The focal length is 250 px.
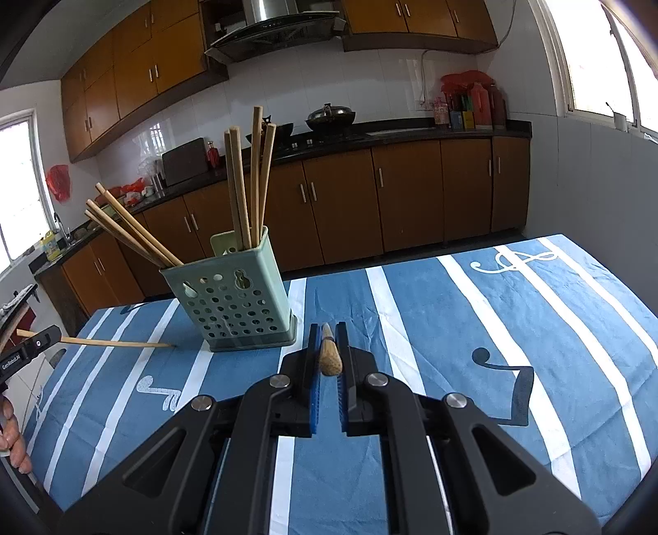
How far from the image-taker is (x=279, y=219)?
1448 mm

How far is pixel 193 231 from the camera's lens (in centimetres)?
144.2

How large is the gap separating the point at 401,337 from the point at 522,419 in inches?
7.01

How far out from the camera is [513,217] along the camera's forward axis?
1.45 meters

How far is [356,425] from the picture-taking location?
64 mm

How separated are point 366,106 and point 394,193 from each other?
79.9cm

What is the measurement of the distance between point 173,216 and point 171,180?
0.59 m

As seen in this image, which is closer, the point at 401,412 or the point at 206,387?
the point at 401,412

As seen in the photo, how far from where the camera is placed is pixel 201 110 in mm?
1534

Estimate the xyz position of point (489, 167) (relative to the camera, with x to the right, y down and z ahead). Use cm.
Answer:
(101.0, -62.5, 127.3)

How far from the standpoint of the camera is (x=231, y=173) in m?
0.17

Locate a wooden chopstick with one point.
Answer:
(329, 356)

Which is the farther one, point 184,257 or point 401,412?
point 184,257

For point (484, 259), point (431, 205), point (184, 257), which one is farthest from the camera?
point (184, 257)

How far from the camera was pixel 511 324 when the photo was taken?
26.2 centimetres

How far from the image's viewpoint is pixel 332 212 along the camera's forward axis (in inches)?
56.51

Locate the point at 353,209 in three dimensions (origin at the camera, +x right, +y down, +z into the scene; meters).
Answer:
(0.144, -0.331, 1.429)

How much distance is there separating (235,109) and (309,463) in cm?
206.7
